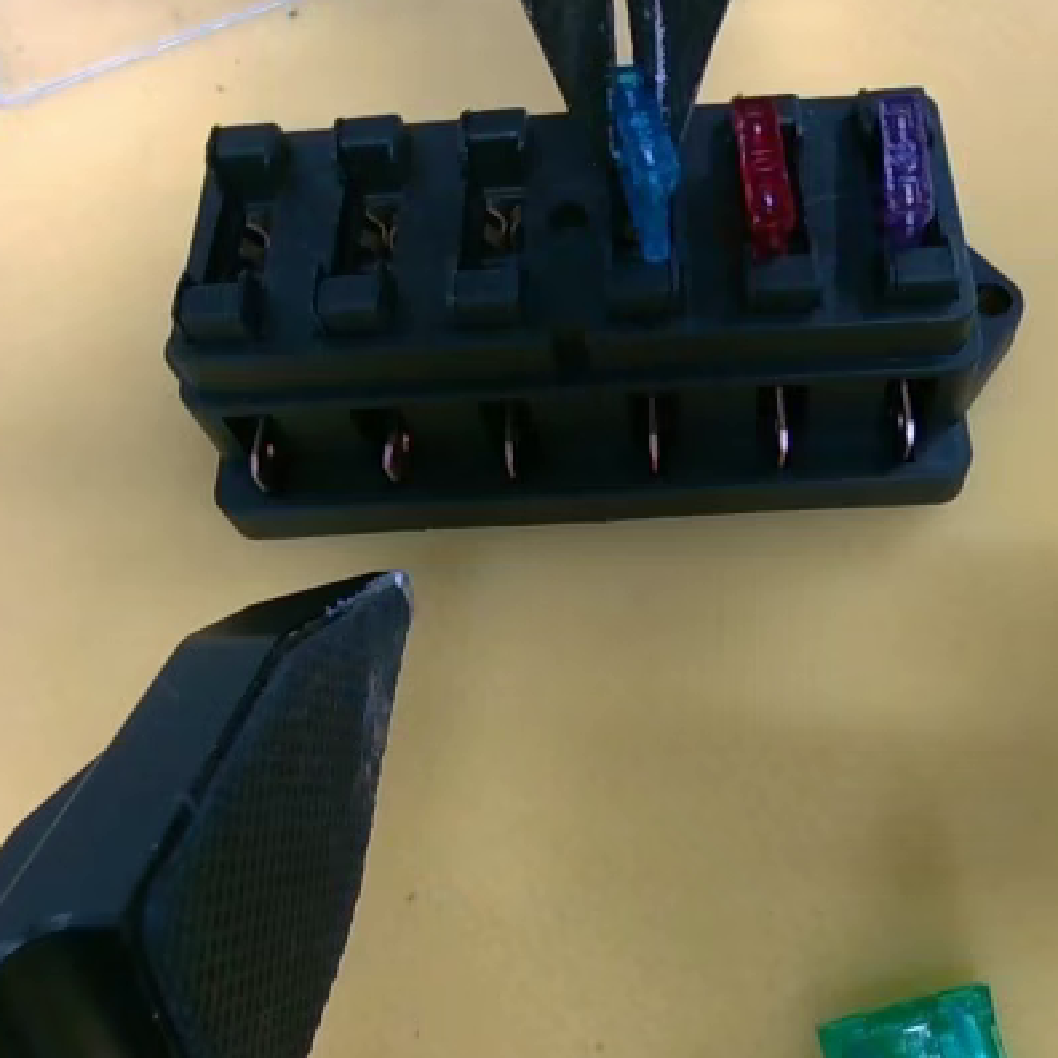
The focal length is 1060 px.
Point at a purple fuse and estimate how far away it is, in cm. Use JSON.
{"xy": [904, 150], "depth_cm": 11.4}
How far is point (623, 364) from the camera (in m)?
0.11
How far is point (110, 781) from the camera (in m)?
0.06
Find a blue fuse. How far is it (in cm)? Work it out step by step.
Location: (645, 150)
Edge pixels: (621, 69), (670, 247)
Span in the image = sqrt((670 - 621)^2 + (247 - 69)^2) = 185 px
Physical span ≈ 1.8 cm
Distance from the camera = focal length * physical span / span in the image = 1060 * 1.8 / 185 = 10.3 cm
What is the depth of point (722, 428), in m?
0.12
